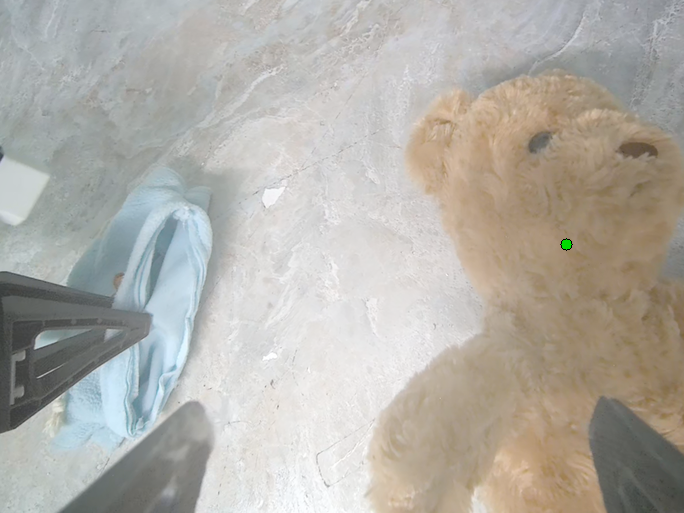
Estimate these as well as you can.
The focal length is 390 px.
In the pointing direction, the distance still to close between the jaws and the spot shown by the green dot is 7 centimetres.
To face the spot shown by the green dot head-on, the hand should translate 7 centimetres right and 0 centimetres up.
